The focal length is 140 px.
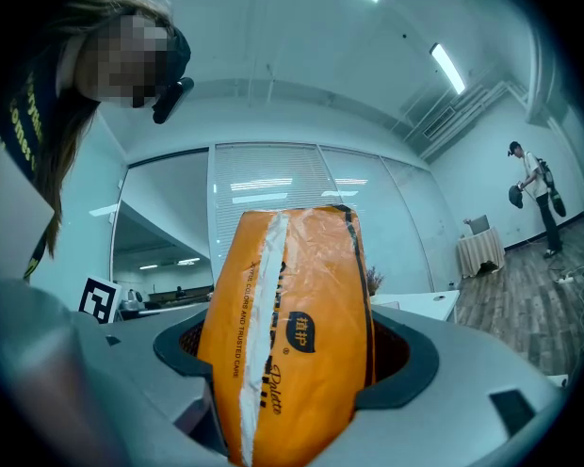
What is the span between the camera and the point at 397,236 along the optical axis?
4.406 feet

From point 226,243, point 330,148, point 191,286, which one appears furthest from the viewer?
point 191,286

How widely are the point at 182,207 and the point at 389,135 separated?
159.68 inches

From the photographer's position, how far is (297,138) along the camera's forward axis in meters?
1.315

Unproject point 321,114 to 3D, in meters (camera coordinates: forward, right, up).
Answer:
(1.673, 0.436, 1.715)

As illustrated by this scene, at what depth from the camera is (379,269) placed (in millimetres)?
1134

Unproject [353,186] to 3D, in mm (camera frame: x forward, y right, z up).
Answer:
(1363, 636, 478)

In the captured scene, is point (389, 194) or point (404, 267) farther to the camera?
point (389, 194)

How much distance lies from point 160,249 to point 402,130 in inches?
274.71

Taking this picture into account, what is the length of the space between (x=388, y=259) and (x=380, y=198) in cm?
69.3

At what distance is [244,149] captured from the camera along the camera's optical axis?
114.4 centimetres

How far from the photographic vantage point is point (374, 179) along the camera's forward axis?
1.529m

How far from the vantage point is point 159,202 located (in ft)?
5.203

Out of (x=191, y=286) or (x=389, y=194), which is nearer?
(x=389, y=194)

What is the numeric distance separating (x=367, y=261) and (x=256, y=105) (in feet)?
6.889

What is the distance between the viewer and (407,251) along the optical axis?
4.356 feet

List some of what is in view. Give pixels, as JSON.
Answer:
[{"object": "packet", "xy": [288, 320]}, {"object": "person", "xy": [531, 184]}]

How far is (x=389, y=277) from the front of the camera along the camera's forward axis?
3.760ft
